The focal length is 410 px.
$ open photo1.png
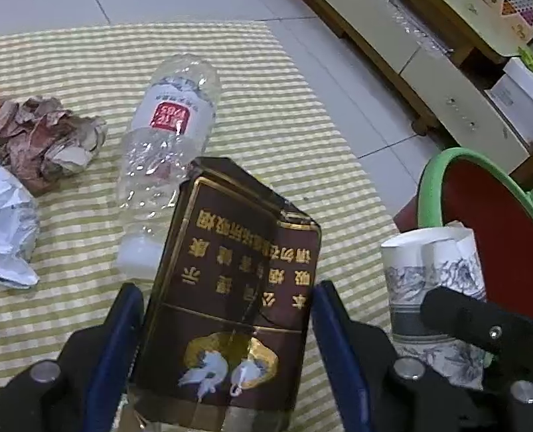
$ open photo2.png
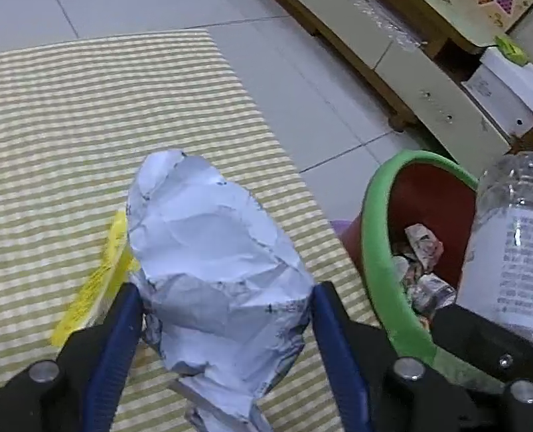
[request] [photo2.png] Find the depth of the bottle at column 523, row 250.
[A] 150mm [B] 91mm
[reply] A
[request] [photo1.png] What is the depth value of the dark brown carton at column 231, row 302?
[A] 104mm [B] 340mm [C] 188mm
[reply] A
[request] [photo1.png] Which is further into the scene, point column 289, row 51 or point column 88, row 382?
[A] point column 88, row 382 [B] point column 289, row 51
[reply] B
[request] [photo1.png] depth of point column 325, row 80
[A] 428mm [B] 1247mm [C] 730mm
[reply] B
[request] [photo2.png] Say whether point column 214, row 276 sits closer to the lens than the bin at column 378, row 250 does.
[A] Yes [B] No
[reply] A
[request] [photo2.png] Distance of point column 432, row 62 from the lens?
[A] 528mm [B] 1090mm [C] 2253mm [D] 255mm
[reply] B
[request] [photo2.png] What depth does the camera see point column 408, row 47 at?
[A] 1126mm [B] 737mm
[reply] A
